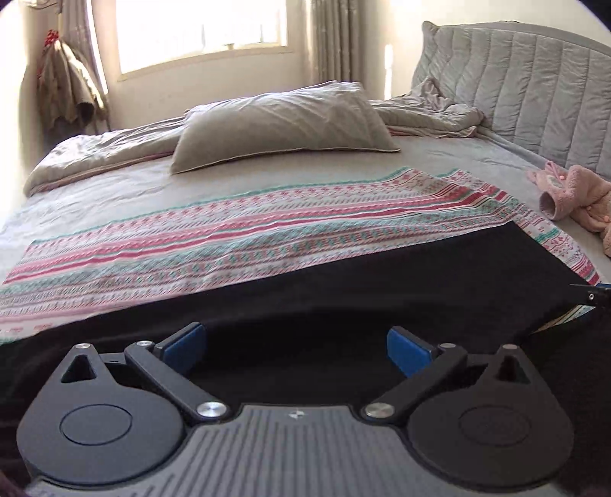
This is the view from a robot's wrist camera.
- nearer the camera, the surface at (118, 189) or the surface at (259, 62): surface at (118, 189)
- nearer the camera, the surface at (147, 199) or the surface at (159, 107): surface at (147, 199)
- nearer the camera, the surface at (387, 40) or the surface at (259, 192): surface at (259, 192)
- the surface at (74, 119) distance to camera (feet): 4.4
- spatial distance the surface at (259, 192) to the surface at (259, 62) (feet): 6.5
